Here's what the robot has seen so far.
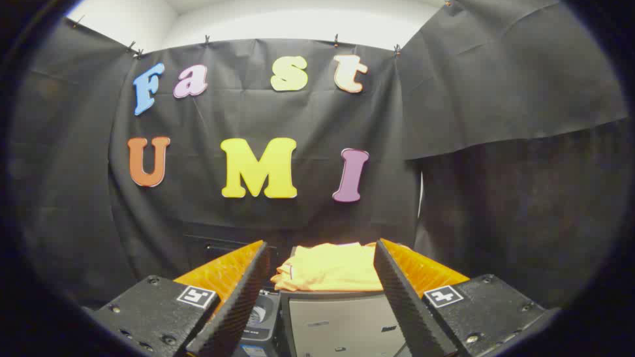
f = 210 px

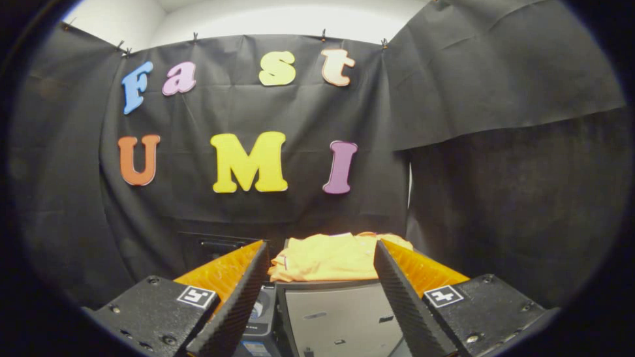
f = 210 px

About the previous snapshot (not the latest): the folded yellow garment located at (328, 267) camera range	457 millimeters
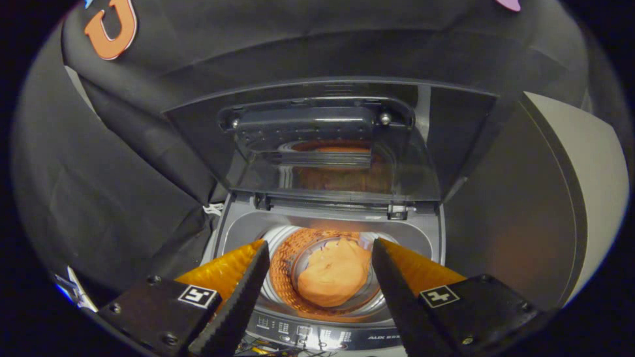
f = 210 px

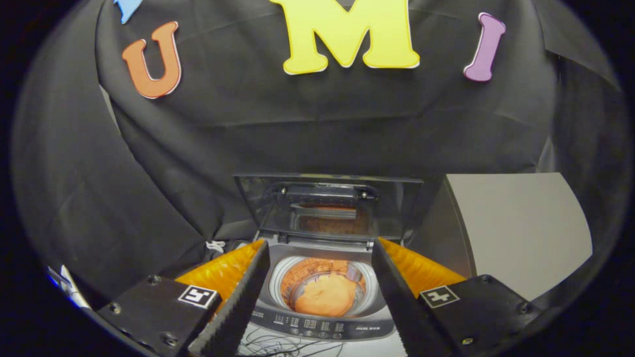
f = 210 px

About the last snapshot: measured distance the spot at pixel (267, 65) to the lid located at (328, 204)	454 millimeters
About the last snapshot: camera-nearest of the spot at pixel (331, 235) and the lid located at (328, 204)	the lid located at (328, 204)
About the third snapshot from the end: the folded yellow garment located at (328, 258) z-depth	471 millimeters
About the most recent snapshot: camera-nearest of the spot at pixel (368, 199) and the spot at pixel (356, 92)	the spot at pixel (368, 199)
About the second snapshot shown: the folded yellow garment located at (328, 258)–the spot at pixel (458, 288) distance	437 millimeters
